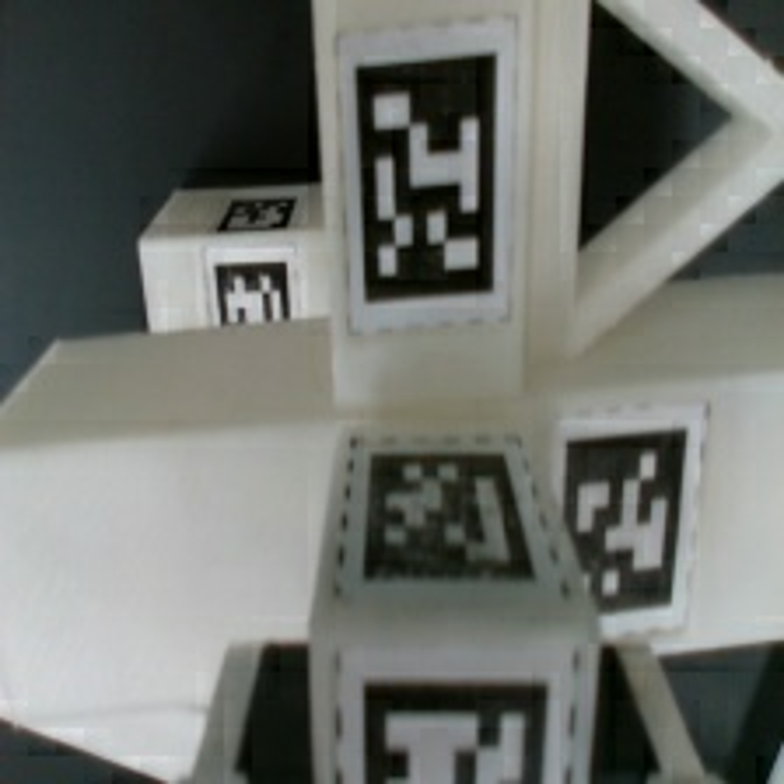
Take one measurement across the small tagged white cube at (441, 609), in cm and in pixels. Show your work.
Actual size ~ 2.9 cm
Edges: (313, 609), (593, 609)
Apparent size = 593 - 313 = 280 px
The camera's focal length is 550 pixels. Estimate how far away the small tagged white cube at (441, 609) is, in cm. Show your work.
Distance from the camera = focal length * actual size / apparent size = 550 * 2.9 / 280 = 5.7 cm
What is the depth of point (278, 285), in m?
0.163
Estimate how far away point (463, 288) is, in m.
0.089
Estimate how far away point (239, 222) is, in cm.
16.6
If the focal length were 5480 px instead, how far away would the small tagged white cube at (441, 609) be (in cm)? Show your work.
Distance from the camera = focal length * actual size / apparent size = 5480 * 2.9 / 280 = 56.8 cm
